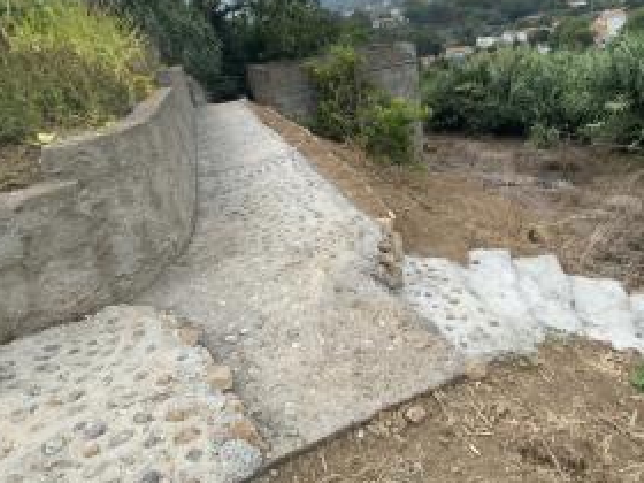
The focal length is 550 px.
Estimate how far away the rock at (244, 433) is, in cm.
179.1
